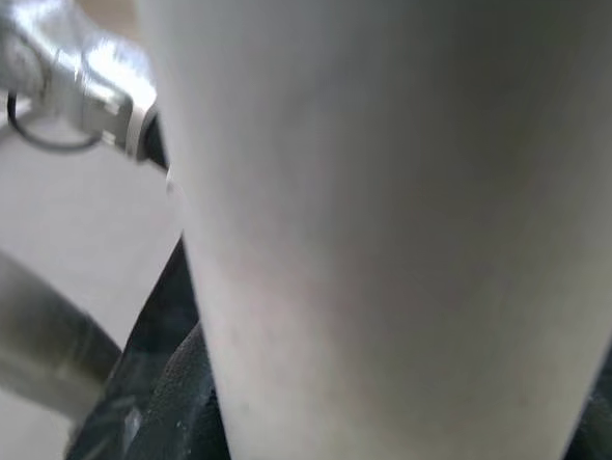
Work out how far point (472, 70) is from the camera's viewpoint. -> about 1.6 inches
Looking at this photo, what's the depth of point (490, 69)? -> about 1.6 inches
Estimate the distance between the camera and point (192, 413). -> about 2.5 inches
Can you tell me which is farther away, point (146, 110) or point (37, 307)? -> point (37, 307)
Which object has the greater depth, point (209, 440) or point (22, 355)? -> point (22, 355)
How far off is point (146, 110) from point (490, 69)? -> about 9.0 inches
